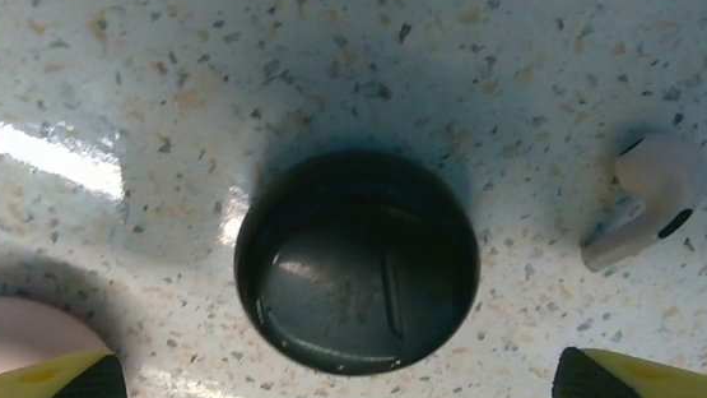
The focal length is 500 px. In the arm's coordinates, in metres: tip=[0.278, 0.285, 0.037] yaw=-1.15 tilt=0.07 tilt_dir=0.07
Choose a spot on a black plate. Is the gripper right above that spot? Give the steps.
Black plate: at (357, 260)
Where the gripper would land: (337, 342)
Gap right in the picture ≈ 0.003 m
Gap up in the picture ≈ 0.019 m
Picture right, in the arm's axes = (cos(yaw), sin(yaw)) = (cos(-1.15), sin(-1.15)) = (0.408, -0.913)
Picture up, in the arm's axes = (-sin(yaw), cos(yaw)) = (0.913, 0.408)
Move = gap right × picture right + gap up × picture up = 0.003 × (0.408, -0.913) + 0.019 × (0.913, 0.408) = (0.019, 0.005) m
Target = tip + move = (0.278, 0.285) + (0.019, 0.005) = (0.297, 0.290) m
Length of the move = √(0.019² + 0.005²) = 0.01965 m
Lined up (within 0.02 m)? 0.01965 < 0.02, so yes
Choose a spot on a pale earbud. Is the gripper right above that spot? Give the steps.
Pale earbud: at (663, 170)
Where the gripper would land: (337, 342)
Gap right in the picture ≈ 0.063 m
Gap up in the picture ≈ 0.034 m
Picture right, in the arm's axes = (cos(yaw), sin(yaw)) = (cos(-1.15), sin(-1.15)) = (0.408, -0.913)
Picture up, in the arm's axes = (-sin(yaw), cos(yaw)) = (0.913, 0.408)
Move = gap right × picture right + gap up × picture up = 0.063 × (0.408, -0.913) + 0.034 × (0.913, 0.408) = (0.057, -0.044) m
Target = tip + move = (0.278, 0.285) + (0.057, -0.044) = (0.335, 0.241) m
Length of the move = √(0.057² + (-0.044)²) = 0.072 m
Lined up (within 0.02 m)? 0.072 ≥ 0.02, so no
